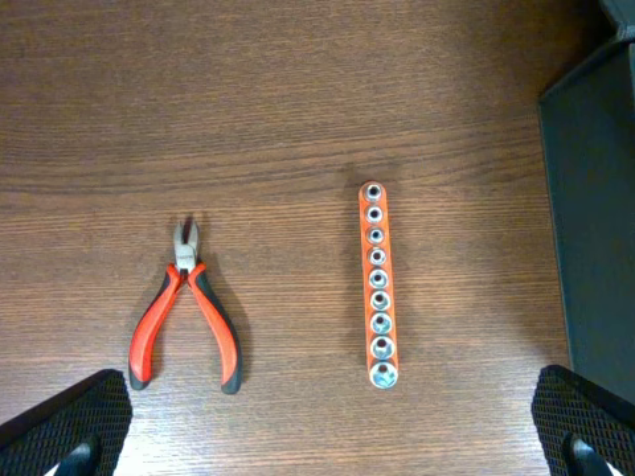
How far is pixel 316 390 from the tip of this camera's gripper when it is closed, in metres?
0.186

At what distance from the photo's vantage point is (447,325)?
26.2cm

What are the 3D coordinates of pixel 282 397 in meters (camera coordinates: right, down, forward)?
(-0.022, 0.101, 0.273)

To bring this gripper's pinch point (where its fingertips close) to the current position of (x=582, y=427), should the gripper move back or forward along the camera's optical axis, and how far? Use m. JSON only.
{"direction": "back", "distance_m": 0.019}

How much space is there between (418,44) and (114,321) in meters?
0.262

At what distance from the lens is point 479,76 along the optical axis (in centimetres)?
25.9

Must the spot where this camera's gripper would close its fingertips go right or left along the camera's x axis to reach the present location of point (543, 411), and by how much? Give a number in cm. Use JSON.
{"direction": "right", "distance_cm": 4.6}

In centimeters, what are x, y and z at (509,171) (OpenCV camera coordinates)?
(11.8, -4.1, 25.8)

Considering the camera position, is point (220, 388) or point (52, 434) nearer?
point (52, 434)

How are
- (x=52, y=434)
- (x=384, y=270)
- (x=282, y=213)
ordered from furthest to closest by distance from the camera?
1. (x=282, y=213)
2. (x=384, y=270)
3. (x=52, y=434)

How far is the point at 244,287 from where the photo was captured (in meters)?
0.274

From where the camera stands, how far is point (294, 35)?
10.62 inches

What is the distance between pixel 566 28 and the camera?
25.3 cm

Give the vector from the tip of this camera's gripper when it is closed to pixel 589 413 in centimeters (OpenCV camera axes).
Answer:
(4.6, -0.3, -2.1)

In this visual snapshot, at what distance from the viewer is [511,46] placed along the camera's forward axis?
257mm

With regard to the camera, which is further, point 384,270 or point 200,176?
point 200,176

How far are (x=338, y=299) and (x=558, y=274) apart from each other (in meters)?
0.136

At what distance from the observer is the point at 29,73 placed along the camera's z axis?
287 mm

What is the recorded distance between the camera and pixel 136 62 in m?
0.280

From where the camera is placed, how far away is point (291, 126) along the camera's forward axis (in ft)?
0.887

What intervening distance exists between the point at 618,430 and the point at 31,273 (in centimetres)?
32.4

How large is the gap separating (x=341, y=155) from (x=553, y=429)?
8.10 inches

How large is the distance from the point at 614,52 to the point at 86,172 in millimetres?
301

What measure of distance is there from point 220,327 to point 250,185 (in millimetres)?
89

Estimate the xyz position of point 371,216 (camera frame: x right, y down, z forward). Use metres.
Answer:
(0.031, -0.013, 0.248)

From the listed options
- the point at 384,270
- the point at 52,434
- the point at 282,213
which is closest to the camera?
the point at 52,434
